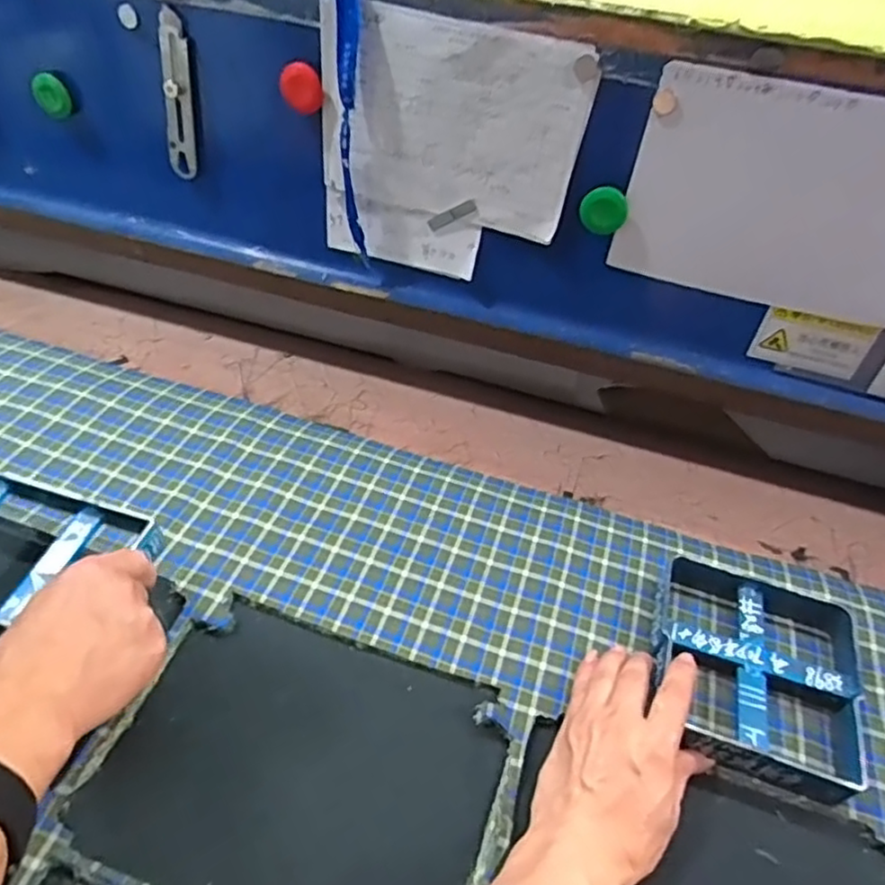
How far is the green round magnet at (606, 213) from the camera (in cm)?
55.2
